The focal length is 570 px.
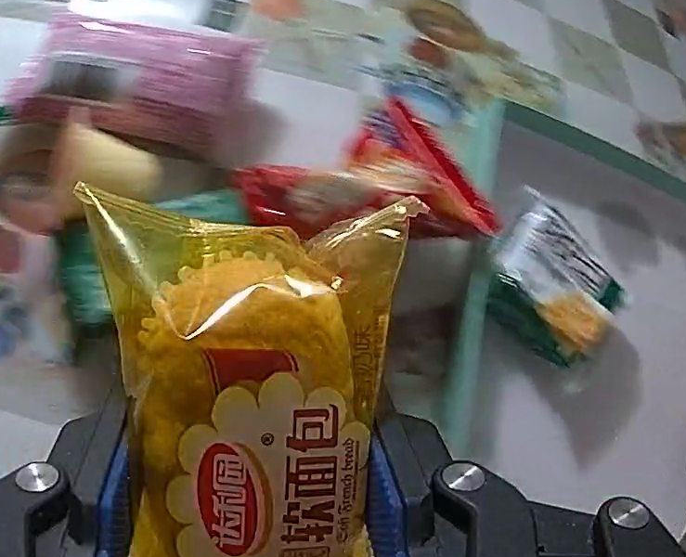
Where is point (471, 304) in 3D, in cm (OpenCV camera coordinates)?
(5.2, 1.1, 22.8)

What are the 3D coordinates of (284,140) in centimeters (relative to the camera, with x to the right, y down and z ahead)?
(-2.6, -6.4, 25.7)

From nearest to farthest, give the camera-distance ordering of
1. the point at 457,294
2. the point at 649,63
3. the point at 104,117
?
the point at 104,117 → the point at 457,294 → the point at 649,63

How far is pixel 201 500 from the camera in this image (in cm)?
8.9

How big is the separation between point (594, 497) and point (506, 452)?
2.40 inches

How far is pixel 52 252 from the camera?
0.21 meters

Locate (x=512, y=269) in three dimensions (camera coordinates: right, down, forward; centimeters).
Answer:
(7.3, -0.3, 23.9)

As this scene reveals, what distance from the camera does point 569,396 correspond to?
0.851ft

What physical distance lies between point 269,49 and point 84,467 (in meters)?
0.24

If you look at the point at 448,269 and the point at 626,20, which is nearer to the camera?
the point at 448,269

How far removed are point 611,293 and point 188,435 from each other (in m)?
0.22

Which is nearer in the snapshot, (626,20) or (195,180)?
(195,180)

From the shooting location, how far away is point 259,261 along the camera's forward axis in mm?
104

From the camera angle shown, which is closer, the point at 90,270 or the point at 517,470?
the point at 90,270

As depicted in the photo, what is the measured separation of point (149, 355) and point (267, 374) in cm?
2.1

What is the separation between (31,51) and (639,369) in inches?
13.97

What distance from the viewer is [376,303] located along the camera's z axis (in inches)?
4.27

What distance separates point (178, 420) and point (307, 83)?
21.8cm

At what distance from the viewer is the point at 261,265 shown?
0.10 m

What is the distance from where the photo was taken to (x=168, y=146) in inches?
9.28

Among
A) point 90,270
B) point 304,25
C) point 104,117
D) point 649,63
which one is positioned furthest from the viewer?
point 649,63

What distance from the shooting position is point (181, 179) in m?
0.23

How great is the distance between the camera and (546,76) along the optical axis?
330 millimetres
